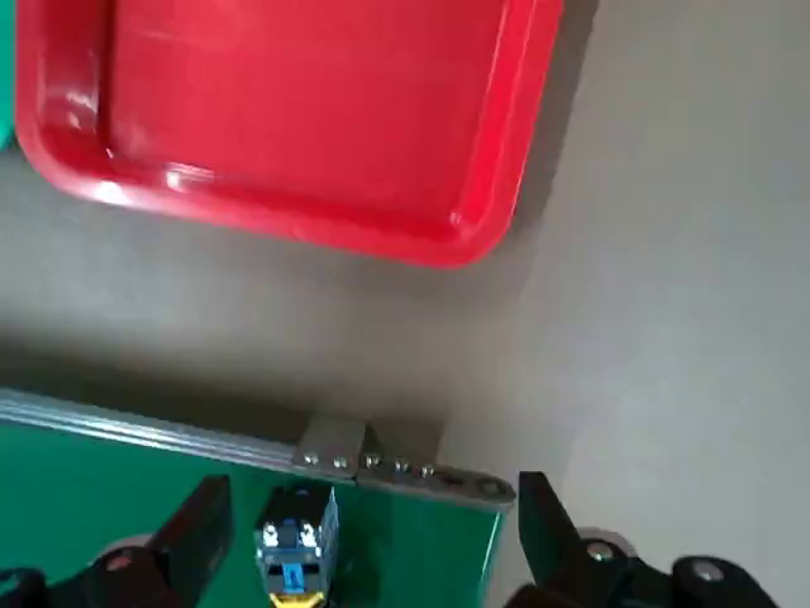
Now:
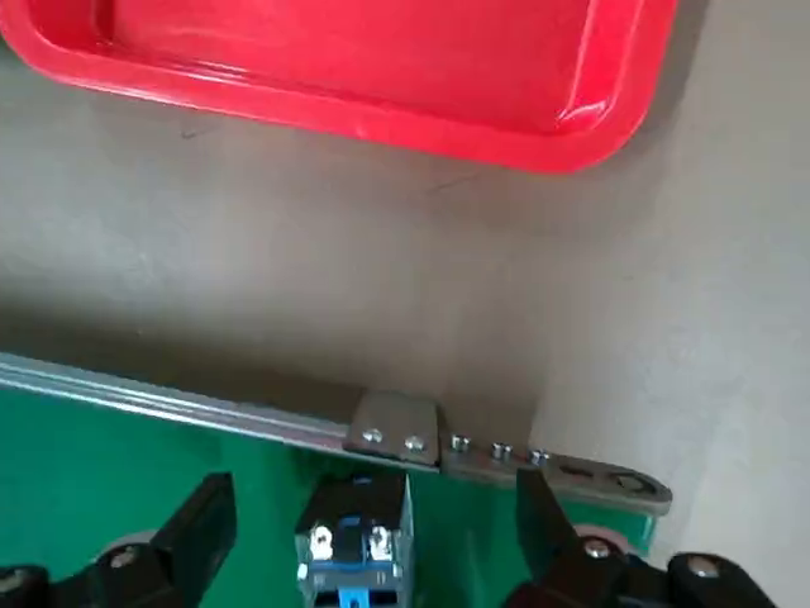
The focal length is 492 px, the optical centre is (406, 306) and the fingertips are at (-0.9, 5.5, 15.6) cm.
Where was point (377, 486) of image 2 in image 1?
[310, 496]
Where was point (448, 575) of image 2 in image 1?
[364, 554]
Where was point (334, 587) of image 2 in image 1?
[279, 563]
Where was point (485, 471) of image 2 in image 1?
[388, 483]
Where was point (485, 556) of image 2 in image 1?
[389, 543]
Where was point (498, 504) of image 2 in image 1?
[395, 507]
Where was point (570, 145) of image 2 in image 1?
[453, 250]
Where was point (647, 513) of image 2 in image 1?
[496, 512]
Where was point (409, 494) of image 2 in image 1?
[334, 500]
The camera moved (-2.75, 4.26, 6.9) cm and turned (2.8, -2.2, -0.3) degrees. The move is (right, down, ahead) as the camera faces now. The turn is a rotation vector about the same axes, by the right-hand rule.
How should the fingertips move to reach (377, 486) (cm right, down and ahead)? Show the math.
Match in image 1: (310, 496)
Lens distortion: small
Corrected for the turn = (310, 496) rotated by (-2.8, 2.2, 0.3) degrees = (327, 522)
Disparity in x = 327 - 377 = -50 px
Pixels from centre = 327 - 406 = -79 px
Depth = (focal length · move right - pixels from centre · move ahead) / disparity = (492 · (-2.75) - (-79) · 6.9) / (-50) = (-1353 - (-545.1)) / (-50) = -807.9 / (-50) = 16.2 cm
Right of the camera = (x - centre x) · depth / focal length = (377 - 406) · 16.2 / 492 = -1.0 cm
Down from the camera = (y - centre y) · depth / focal length = (486 - 306) · 16.2 / 492 = 5.9 cm
From the fingertips = (right, down, depth) - fingertips = (-1.0, 5.9, 16.2) - (-0.9, 5.5, 15.6) = (-0.1, 0.4, 0.6) cm
If I closed now, would that point be between the fingertips? yes
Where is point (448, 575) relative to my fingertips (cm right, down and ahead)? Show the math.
Match in image 1: (364, 554)
Lens distortion: small
Corrected for the turn = (364, 554) rotated by (-2.8, 2.2, 0.3) degrees = (381, 584)
Disparity in x = 381 - 448 = -67 px
Pixels from centre = 381 - 406 = -25 px
Depth = (focal length · move right - pixels from centre · move ahead) / disparity = (492 · (-2.75) - (-25) · 6.9) / (-67) = (-1353 - (-172.5)) / (-67) = -1180.5 / (-67) = 17.6 cm
Right of the camera = (x - centre x) · depth / focal length = (448 - 406) · 17.6 / 492 = 1.5 cm
Down from the camera = (y - centre y) · depth / focal length = (575 - 306) · 17.6 / 492 = 9.6 cm
From the fingertips = (right, down, depth) - fingertips = (1.5, 9.6, 17.6) - (-0.9, 5.5, 15.6) = (2.4, 4.1, 2.0) cm
If I closed now, would that point be between the fingertips? no
